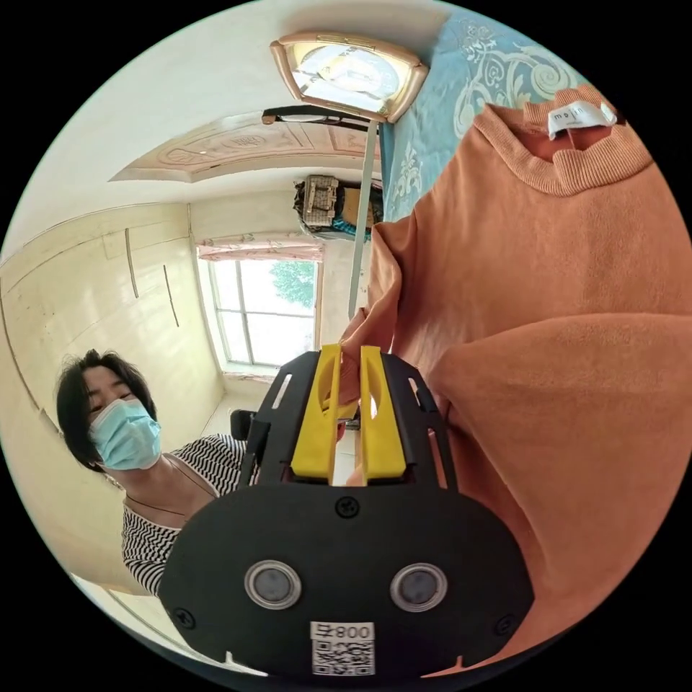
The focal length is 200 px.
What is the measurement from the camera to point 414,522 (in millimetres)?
40

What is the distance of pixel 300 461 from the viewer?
0.203 feet

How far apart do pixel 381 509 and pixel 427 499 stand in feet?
0.044

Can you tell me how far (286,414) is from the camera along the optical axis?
76mm

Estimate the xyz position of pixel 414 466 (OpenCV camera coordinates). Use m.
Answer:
(0.022, 0.038, 0.060)

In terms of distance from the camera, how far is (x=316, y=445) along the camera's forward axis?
6.7 centimetres

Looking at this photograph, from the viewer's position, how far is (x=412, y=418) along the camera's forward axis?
0.076 meters

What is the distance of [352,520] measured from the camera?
4.1cm

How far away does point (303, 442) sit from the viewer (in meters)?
0.068

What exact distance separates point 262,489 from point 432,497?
0.157ft

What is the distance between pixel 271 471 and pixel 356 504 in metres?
0.030

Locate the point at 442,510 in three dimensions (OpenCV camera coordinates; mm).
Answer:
(26, 43, 42)

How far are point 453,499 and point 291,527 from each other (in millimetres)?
45

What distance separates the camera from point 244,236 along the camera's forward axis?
2466 mm

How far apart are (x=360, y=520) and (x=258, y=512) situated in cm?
2.7

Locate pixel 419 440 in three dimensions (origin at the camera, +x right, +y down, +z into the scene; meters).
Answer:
(0.026, 0.032, 0.068)

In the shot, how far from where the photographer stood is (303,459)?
6.3 centimetres
